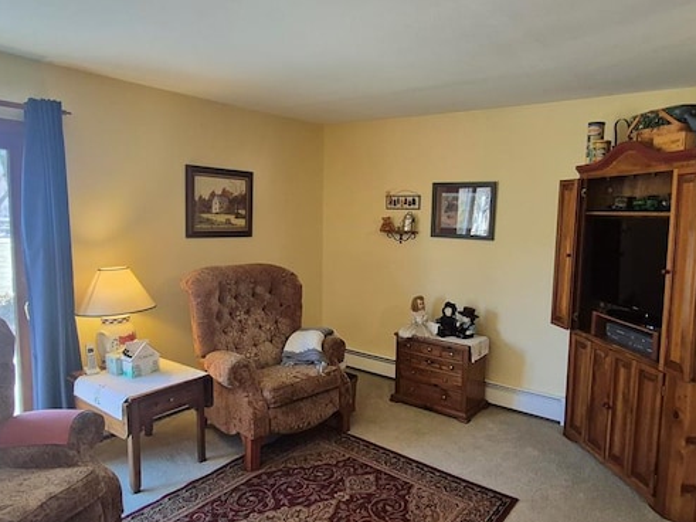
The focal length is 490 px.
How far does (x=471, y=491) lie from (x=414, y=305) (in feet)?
5.43

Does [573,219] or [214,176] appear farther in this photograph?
[214,176]

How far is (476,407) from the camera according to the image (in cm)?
388

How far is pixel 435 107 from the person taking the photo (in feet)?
13.0

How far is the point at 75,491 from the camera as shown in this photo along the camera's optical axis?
6.30ft

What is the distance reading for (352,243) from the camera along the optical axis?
4.93m

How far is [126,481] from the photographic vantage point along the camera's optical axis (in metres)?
2.89

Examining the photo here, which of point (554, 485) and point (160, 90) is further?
point (160, 90)

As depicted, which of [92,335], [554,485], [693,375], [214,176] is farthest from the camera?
[214,176]

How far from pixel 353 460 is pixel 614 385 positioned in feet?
5.55

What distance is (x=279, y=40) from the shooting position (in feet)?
8.23

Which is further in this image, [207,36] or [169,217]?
[169,217]

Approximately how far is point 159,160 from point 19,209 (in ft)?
3.17

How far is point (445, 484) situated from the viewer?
2.84m

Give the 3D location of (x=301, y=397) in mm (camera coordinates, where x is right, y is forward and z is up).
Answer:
(-301, 3203, -895)

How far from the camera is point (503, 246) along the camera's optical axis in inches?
156

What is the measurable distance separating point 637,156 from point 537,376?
1901mm

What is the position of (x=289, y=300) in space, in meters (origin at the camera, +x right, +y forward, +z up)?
(-0.46, 3.94, -0.31)

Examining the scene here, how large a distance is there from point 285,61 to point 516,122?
1940 millimetres

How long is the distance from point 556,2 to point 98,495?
8.92 ft

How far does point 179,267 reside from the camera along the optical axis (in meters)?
3.90

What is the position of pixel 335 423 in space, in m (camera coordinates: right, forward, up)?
(-0.09, 3.58, -1.19)

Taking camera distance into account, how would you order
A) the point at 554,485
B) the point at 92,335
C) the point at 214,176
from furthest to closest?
the point at 214,176, the point at 92,335, the point at 554,485
